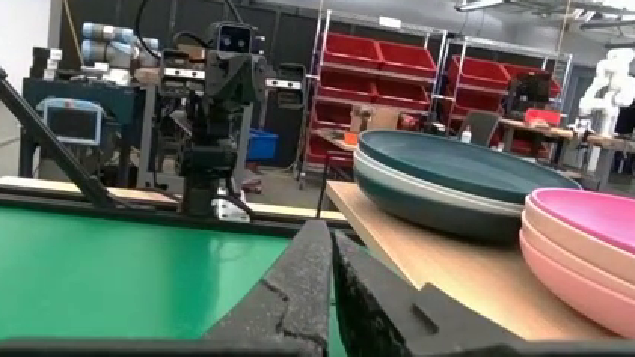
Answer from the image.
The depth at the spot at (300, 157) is 14 ft.
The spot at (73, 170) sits 2 ft from the camera.
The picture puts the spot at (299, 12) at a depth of 14 ft.
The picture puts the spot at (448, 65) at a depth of 15 ft.
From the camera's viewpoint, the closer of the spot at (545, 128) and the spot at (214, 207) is the spot at (214, 207).
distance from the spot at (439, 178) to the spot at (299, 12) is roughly 14 ft
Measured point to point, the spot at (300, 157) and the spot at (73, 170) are 12 ft apart.
